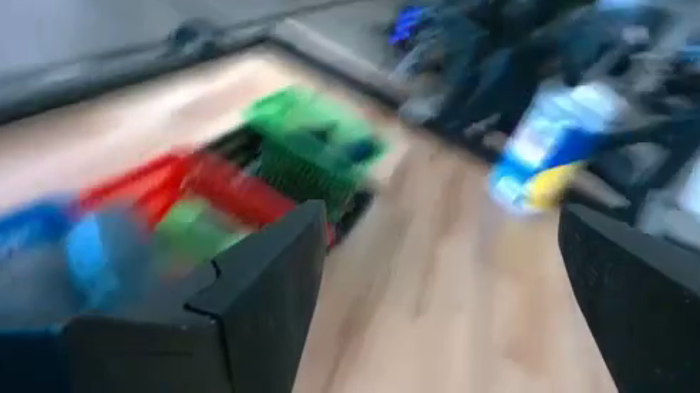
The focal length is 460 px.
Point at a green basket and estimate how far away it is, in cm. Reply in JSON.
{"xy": [292, 150], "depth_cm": 49.0}
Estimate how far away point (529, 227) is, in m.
0.629
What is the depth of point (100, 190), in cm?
32.0
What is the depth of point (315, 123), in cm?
55.6
